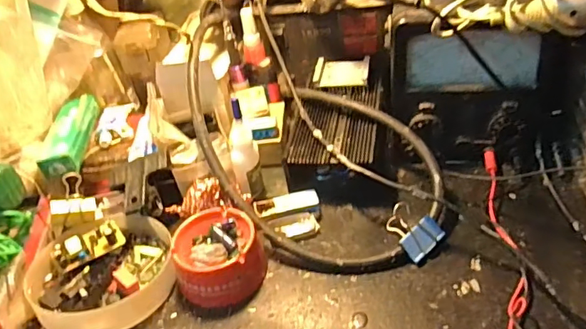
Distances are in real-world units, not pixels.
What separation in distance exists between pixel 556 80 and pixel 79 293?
0.511 metres

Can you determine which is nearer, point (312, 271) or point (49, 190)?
point (312, 271)

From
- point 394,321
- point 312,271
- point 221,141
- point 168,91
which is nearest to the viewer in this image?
point 394,321

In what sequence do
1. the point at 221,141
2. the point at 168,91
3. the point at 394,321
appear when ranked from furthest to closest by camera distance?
1. the point at 168,91
2. the point at 221,141
3. the point at 394,321

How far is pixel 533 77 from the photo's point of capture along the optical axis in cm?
49.5

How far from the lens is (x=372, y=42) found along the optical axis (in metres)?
0.634

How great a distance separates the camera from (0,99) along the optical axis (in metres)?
0.512

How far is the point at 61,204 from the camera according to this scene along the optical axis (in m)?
0.495

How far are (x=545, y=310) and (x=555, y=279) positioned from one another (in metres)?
0.037

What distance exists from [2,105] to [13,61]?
0.047m

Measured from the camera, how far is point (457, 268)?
45.7 centimetres

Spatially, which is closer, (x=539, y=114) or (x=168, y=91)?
(x=539, y=114)

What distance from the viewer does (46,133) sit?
22.36 inches

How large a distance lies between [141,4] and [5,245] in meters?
0.387

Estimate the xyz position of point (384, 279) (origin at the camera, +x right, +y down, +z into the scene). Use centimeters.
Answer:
(8.5, 10.7, 46.0)

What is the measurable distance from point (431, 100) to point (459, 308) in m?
0.218

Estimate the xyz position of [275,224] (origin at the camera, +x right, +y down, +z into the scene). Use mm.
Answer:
(-18, 63, 524)

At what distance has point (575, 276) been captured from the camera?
43.2 cm

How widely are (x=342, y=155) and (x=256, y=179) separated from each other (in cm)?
10.5

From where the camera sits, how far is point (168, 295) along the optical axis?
0.472m

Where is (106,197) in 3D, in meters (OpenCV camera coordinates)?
(-0.215, 0.038, 0.572)

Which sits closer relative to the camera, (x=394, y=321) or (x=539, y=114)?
(x=394, y=321)

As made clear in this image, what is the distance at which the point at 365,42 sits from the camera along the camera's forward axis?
25.05 inches
